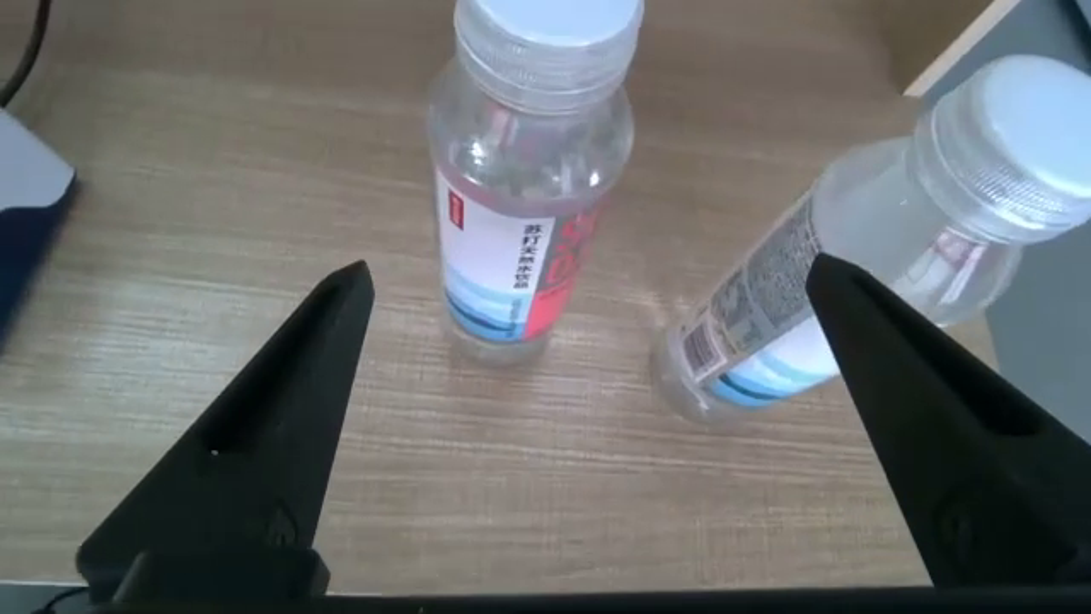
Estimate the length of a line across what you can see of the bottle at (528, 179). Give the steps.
Real size ≈ 5.0 cm
Edges: (435, 173), (613, 185)
Apparent size = √((613 − 435)² + (185 − 173)²) = 178 px
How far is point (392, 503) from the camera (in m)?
0.260
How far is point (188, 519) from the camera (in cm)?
6.6
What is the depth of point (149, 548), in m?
0.062
